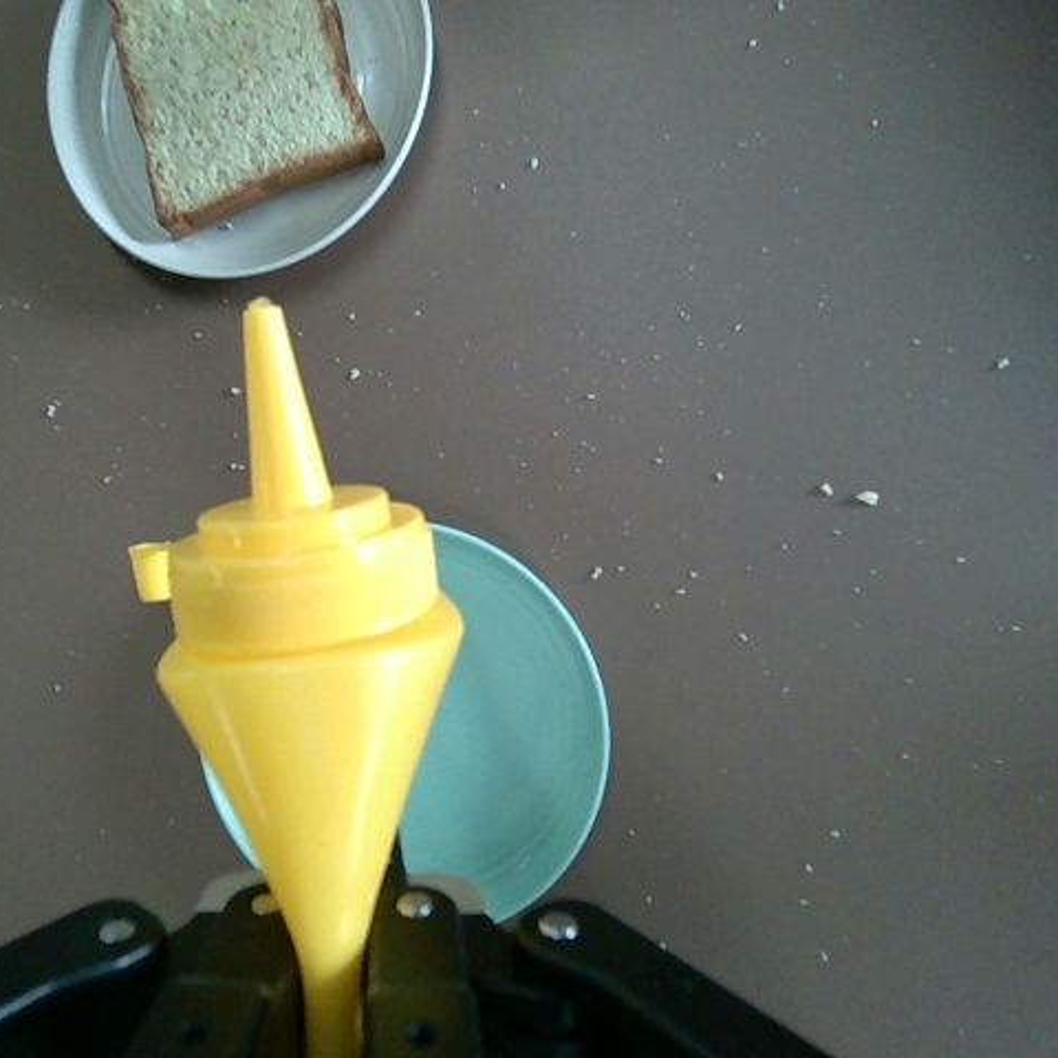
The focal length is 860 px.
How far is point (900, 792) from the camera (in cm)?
37.5
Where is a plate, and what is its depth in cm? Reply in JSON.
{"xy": [270, 236], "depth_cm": 42.6}
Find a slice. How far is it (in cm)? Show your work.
Location: (241, 89)
Endpoints: (136, 121), (350, 68)
Apparent span = sqrt((350 - 136)^2 + (121 - 68)^2) = 220 px
Real span: about 11.0 cm
Distance from the camera = focal length * real span / apparent span = 860 * 11.0 / 220 = 43.0 cm
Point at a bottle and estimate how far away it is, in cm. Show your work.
Location: (309, 660)
Endpoints: (185, 725), (459, 615)
Apparent span = sqrt((459 - 185)^2 + (725 - 615)^2) = 295 px
Real span: about 4.1 cm
Distance from the camera = focal length * real span / apparent span = 860 * 4.1 / 295 = 12.0 cm
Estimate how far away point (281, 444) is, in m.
0.122
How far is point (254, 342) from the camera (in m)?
0.126
